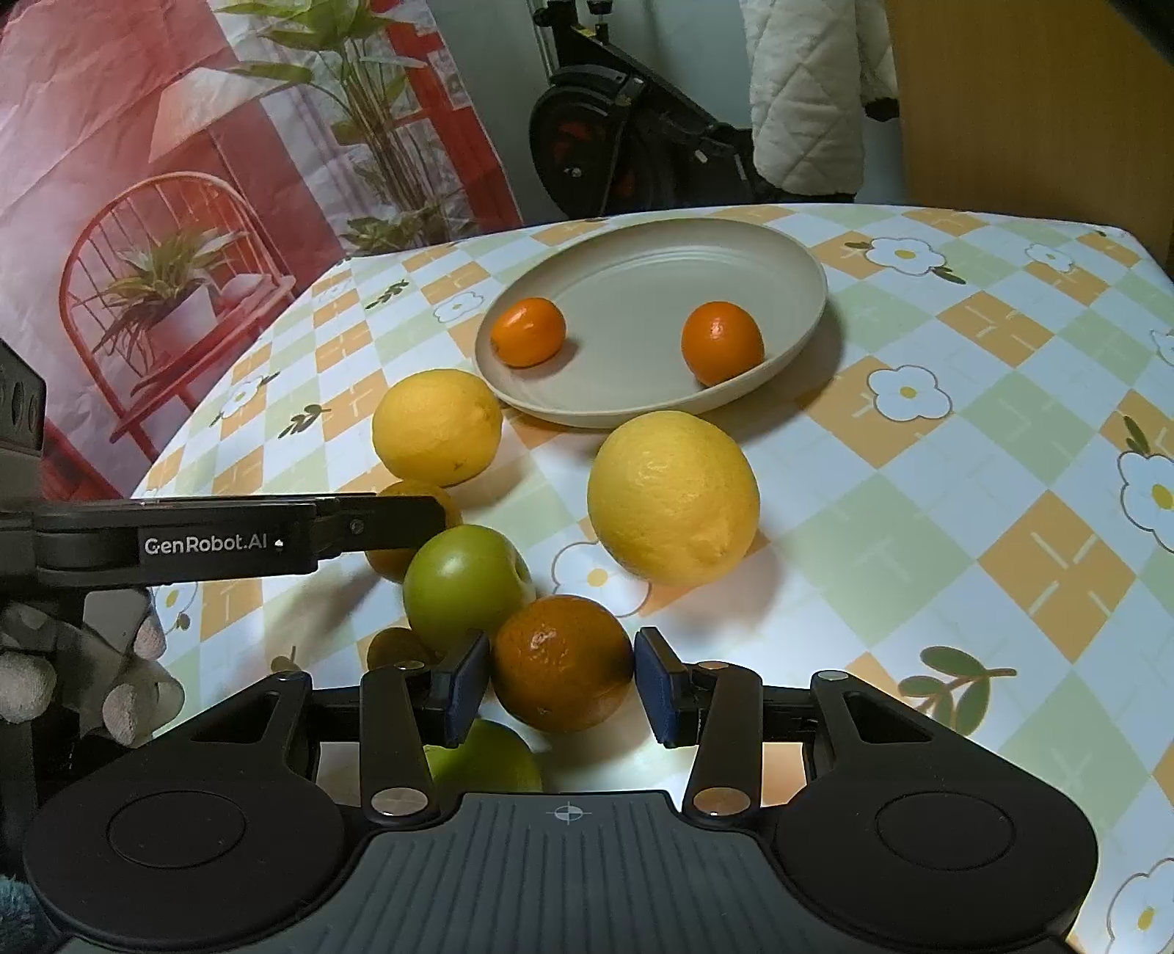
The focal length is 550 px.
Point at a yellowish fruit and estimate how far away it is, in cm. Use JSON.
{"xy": [670, 488], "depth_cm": 15.8}
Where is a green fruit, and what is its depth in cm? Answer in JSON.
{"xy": [467, 581], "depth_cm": 15.2}
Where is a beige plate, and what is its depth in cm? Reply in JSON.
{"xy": [625, 286], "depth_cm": 32.2}
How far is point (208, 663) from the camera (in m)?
0.25
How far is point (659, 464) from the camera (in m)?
0.16
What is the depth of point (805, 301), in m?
0.25
